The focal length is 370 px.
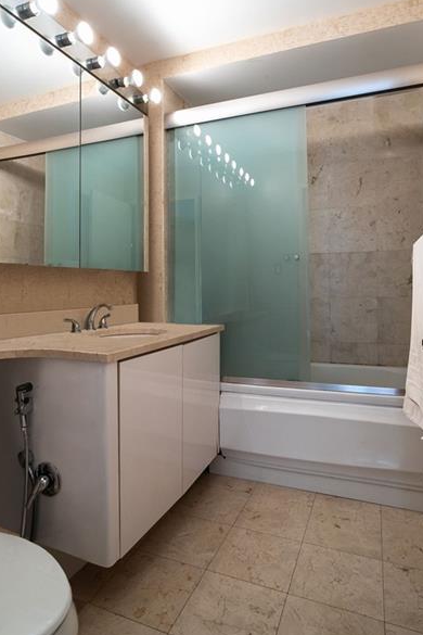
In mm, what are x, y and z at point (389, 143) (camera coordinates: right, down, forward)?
(1383, -1358, 2784)

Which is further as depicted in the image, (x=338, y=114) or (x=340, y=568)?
(x=338, y=114)

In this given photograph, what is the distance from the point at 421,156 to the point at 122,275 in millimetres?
2398

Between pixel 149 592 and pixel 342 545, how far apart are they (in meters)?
0.78

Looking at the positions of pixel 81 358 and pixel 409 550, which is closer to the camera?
pixel 81 358

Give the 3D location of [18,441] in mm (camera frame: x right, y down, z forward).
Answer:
(-648, 408, 1256)

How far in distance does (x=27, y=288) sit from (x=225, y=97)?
6.24 ft

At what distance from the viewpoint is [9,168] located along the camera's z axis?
130cm

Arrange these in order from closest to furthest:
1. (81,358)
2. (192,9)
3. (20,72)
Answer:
1. (81,358)
2. (20,72)
3. (192,9)

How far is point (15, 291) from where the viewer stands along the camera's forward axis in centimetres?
143

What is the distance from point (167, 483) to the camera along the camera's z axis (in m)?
1.48

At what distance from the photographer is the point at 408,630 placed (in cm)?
121

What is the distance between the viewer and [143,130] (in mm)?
2123

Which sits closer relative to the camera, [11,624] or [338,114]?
[11,624]

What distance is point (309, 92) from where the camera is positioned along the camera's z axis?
1863mm

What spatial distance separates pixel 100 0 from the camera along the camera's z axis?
1.63 meters

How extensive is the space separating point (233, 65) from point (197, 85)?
1.02 feet

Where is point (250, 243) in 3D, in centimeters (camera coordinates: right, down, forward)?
(22, -44, 212)

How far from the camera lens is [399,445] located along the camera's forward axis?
69.1 inches

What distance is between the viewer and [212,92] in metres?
2.36

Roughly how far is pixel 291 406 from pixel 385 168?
2.07 m

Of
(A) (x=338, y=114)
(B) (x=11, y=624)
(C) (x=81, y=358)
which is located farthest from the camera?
(A) (x=338, y=114)

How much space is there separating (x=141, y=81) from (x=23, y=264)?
53.7 inches
